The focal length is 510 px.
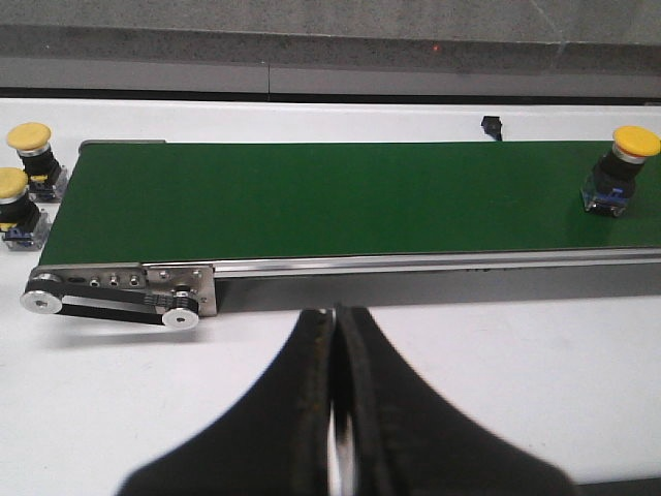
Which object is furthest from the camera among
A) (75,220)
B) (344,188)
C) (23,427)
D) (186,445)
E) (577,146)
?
(577,146)

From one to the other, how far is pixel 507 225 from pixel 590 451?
18.2 cm

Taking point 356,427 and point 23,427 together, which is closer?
point 356,427

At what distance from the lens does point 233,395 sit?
1.280 ft

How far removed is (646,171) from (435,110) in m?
0.27

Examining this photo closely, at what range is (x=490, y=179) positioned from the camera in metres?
0.48

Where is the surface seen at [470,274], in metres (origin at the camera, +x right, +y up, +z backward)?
(0.135, -0.048, -0.492)

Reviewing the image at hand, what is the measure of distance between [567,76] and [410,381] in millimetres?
707

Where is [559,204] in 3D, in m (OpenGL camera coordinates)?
(0.207, 0.019, -0.462)

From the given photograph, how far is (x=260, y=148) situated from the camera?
1.618 ft

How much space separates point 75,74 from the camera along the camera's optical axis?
0.63 m

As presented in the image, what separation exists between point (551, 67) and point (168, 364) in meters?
0.59

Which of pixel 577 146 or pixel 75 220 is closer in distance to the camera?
pixel 75 220

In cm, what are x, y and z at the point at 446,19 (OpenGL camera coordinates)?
(14.8, 26.5, -65.6)

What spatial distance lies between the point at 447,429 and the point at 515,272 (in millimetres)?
458

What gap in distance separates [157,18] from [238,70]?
0.356 feet

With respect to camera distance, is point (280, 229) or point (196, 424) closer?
point (196, 424)

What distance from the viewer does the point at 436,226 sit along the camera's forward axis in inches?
17.08

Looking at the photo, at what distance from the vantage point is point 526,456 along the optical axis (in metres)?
0.06

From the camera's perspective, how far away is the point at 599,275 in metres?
0.50

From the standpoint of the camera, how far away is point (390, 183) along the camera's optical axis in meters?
0.47

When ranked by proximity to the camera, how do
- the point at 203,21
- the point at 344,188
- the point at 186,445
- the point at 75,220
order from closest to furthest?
the point at 186,445, the point at 75,220, the point at 344,188, the point at 203,21

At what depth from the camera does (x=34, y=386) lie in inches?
15.10
